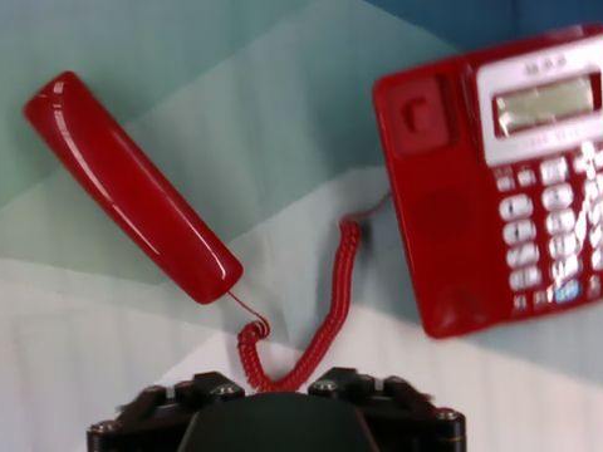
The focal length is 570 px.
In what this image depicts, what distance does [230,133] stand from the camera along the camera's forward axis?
1.416ft

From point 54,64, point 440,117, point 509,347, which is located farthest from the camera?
point 509,347

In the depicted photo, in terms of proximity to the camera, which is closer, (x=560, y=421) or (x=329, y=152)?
(x=329, y=152)

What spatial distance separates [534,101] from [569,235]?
101 millimetres

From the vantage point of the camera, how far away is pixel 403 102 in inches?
15.38

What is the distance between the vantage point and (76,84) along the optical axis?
0.396 metres

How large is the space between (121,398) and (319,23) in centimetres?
32.8

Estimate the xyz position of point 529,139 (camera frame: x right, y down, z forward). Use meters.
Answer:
(0.154, -0.058, 0.392)

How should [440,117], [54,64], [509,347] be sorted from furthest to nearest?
1. [509,347]
2. [54,64]
3. [440,117]

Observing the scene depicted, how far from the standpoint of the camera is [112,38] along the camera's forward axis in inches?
16.57

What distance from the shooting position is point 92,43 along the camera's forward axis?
0.420 m

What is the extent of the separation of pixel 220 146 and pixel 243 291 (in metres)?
0.114

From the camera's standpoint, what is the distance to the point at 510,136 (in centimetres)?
39.0

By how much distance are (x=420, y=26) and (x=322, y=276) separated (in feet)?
0.669

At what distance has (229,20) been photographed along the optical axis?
426mm

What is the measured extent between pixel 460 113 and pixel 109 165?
0.804 ft

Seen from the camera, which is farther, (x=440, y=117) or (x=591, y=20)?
(x=591, y=20)

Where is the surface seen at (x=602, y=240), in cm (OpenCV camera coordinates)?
(21.5, 1.0, 41.7)

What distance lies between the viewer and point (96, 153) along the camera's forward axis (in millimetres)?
397

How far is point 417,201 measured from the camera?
0.402 m

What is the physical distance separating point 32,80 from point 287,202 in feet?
0.691

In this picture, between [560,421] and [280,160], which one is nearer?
[280,160]

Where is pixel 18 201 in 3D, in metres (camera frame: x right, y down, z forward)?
(-0.214, -0.019, 0.423)
